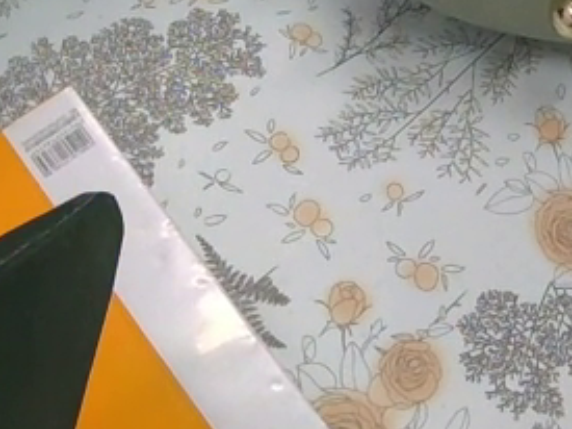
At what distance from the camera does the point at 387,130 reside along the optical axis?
39.1 cm

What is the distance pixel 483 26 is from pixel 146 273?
18.9cm

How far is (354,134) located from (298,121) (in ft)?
0.090

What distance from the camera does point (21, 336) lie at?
0.373 feet

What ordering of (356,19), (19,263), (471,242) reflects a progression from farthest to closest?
1. (356,19)
2. (471,242)
3. (19,263)

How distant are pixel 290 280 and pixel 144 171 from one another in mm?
81

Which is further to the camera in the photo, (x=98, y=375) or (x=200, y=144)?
(x=200, y=144)

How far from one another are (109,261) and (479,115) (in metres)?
0.284

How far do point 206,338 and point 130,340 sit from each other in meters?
0.030

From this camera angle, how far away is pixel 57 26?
39.1 cm

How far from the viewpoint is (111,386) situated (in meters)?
0.328

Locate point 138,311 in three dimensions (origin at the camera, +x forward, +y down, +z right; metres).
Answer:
(0.338, 0.038, -0.058)

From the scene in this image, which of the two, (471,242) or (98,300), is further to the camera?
(471,242)

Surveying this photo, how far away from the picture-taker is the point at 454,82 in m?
0.402

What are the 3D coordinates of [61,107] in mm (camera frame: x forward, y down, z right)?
(362, -47, -98)

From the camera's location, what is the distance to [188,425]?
0.326 metres

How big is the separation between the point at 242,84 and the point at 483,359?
0.550ft

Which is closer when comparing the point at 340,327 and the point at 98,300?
the point at 98,300

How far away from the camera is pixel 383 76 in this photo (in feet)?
1.312

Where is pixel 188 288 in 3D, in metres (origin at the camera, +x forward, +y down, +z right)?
(0.343, 0.029, -0.039)

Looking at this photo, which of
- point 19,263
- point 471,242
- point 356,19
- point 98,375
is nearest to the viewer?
point 19,263

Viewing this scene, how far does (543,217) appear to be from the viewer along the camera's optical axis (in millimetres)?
384

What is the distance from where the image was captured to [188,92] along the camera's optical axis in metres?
0.386
